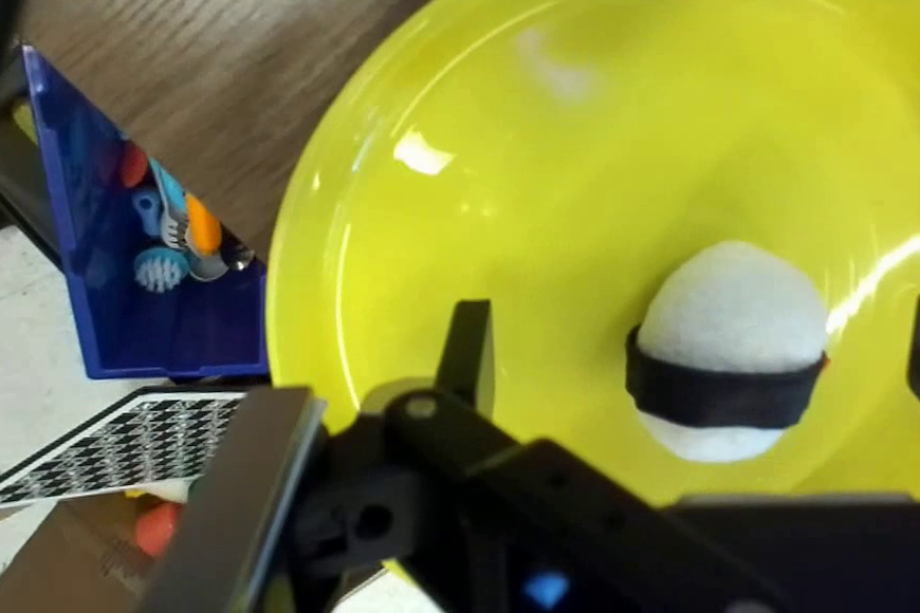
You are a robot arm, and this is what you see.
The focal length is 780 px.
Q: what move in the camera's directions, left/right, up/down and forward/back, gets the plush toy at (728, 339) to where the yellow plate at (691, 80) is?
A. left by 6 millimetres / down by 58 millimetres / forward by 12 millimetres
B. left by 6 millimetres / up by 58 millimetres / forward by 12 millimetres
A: B.
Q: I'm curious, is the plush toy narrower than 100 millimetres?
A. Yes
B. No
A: A.
